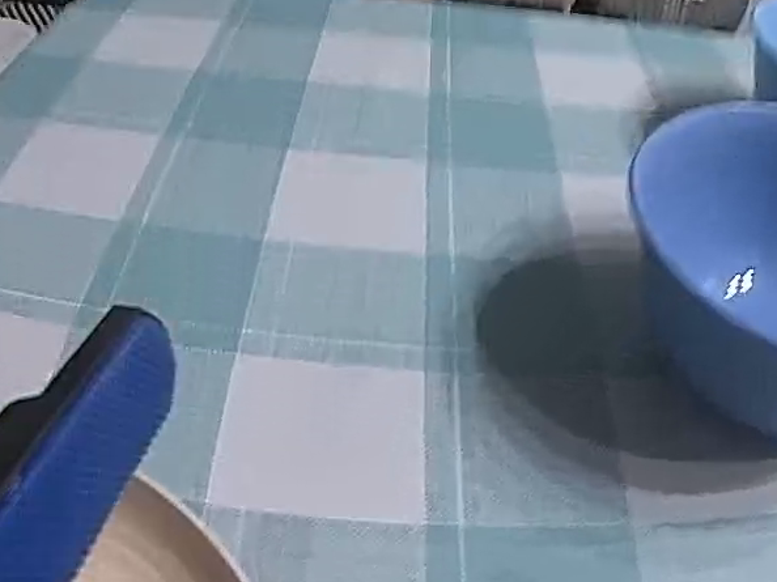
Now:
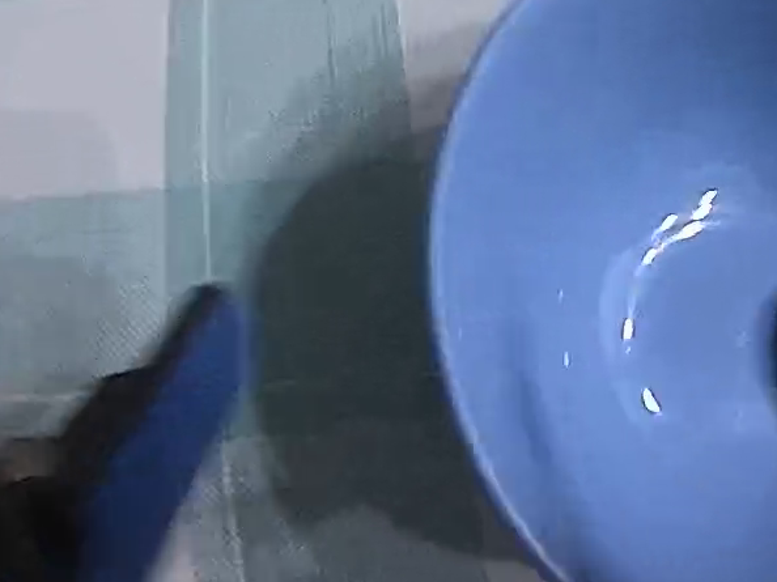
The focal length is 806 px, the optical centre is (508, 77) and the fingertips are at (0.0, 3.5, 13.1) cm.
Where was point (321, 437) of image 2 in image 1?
[523, 379]
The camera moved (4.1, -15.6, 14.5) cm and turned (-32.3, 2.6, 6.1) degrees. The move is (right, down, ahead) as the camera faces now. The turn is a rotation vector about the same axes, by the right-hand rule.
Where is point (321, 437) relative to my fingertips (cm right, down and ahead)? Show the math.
In image 1: (523, 379)
Lens distortion: significant, but it mostly cancels in the depth
Without the rotation = (523, 379) rotated by (32.3, -2.6, -6.1) degrees = (492, -91)
Disparity in y = -91 - 437 = -528 px
Pixels from centre = -91 - 77 = -168 px
Depth = (focal length * move down - pixels from centre * move ahead) / disparity = (806 * (-15.6) - (-168) * 14.5) / (-528) = (-12573.6 - (-2436)) / (-528) = -10137.6 / (-528) = 19.2 cm
Right of the camera: about -4.9 cm
Down from the camera: about 9.5 cm
Offset = (right, down, depth) - fingertips = (-4.9, 9.5, 19.2) - (0.0, 3.5, 13.1) = (-4.9, 6.0, 6.1) cm
Between the fingers? no
